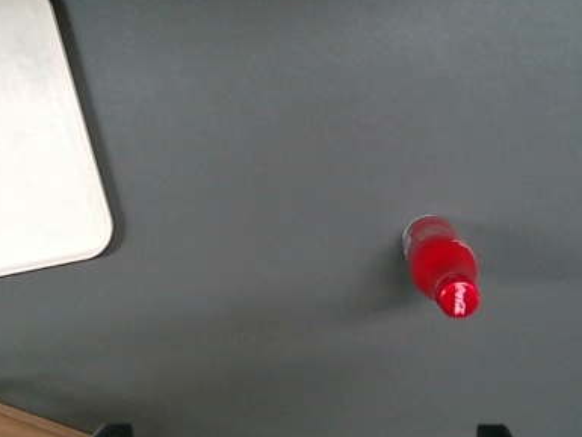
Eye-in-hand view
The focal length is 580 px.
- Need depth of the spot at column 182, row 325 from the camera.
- 24.0 inches.
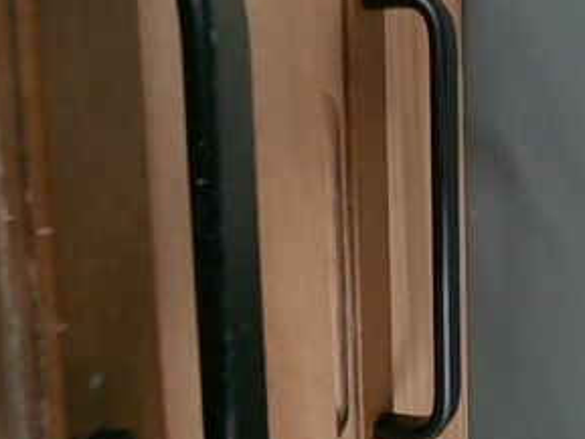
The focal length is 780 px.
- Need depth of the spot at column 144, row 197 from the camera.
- 6.5 inches.
